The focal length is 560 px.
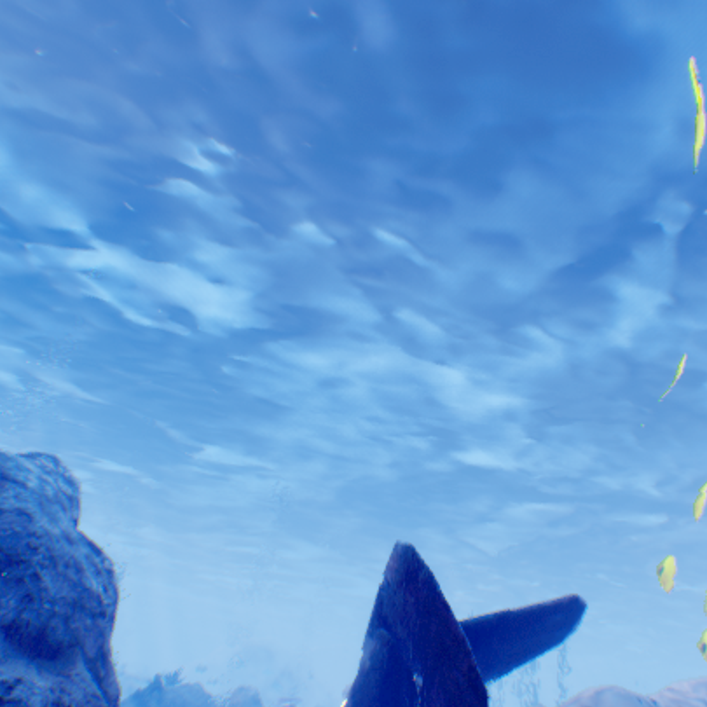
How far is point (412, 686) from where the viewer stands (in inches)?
199

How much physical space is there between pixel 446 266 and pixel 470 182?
2.50 meters

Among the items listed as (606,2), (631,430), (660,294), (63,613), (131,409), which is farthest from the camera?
(131,409)

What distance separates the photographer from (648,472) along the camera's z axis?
20.0 meters

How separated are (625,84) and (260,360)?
13304mm

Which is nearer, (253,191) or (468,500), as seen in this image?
(253,191)

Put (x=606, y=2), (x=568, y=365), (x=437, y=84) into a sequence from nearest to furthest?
(x=606, y=2), (x=437, y=84), (x=568, y=365)

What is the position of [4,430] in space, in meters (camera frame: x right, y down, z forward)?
(-16.68, 3.90, 29.26)

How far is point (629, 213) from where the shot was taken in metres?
11.4

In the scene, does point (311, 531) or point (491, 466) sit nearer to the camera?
point (491, 466)

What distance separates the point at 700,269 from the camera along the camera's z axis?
1209cm

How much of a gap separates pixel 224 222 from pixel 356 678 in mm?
11182

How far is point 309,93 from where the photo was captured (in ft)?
36.6

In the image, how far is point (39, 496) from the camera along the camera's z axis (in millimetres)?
6048

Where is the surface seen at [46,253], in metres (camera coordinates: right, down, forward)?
(-8.34, -2.65, 16.99)

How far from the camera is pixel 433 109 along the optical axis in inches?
423

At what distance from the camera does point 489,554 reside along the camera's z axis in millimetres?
31684

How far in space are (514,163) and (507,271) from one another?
298cm

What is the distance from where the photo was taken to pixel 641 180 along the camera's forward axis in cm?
1078

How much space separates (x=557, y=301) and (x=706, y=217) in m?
3.84

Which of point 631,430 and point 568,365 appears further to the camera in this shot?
point 631,430

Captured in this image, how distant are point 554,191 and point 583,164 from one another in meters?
0.80

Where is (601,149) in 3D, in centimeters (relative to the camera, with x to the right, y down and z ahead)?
(477, -387, 1050)
